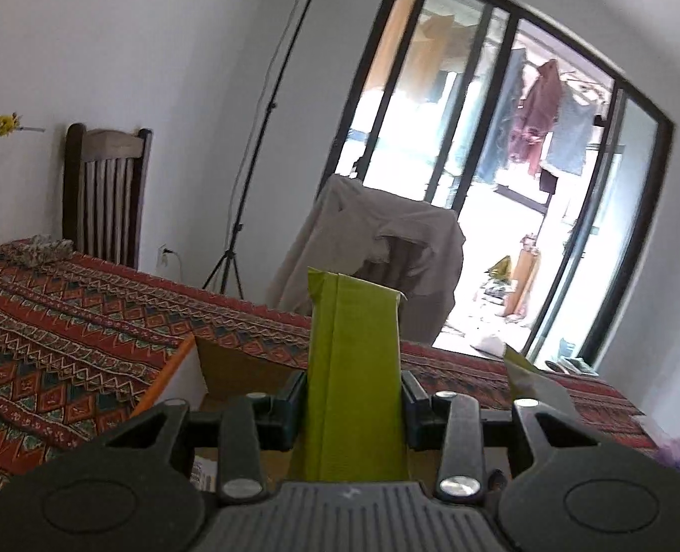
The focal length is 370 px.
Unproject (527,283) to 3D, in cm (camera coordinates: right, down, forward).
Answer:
(202.7, 6.5, 370.6)

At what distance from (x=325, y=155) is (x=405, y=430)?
184.6cm

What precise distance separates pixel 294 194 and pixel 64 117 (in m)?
1.318

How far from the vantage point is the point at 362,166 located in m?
1.922

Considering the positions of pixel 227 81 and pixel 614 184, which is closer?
pixel 227 81

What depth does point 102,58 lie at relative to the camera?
61.5cm

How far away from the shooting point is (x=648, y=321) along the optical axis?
2225mm

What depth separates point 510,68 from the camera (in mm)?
2186

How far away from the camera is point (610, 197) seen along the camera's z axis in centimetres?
236.9

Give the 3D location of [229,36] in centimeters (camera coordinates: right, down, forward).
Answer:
(-49.0, -105.0, 134.9)

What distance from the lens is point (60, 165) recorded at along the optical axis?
61.6 cm

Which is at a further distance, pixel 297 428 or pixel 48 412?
pixel 48 412

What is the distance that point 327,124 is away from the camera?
1.784 metres

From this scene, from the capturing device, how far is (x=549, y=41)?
1.915m

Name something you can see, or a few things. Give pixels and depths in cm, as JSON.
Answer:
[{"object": "open cardboard box", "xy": [181, 375], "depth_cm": 30.5}, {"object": "plain green snack packet", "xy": [353, 380], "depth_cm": 13.1}]

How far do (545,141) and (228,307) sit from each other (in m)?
3.028

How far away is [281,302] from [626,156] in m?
2.992
